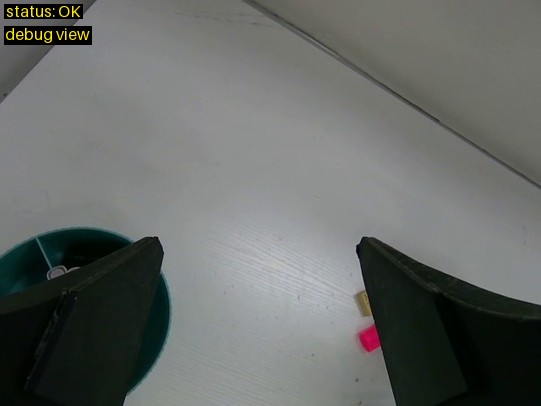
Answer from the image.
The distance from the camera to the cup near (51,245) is 11.3 inches.
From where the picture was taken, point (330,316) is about 17.3 inches away.
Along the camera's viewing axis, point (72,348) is 3.3 inches out.
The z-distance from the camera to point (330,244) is 18.6 inches.
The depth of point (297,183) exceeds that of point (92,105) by 2.9 inches.
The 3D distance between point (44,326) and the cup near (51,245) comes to 10.0 inches.
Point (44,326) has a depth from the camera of 2.9 inches.
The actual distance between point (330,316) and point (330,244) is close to 3.9 inches.
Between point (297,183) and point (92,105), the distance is 11.3 inches.
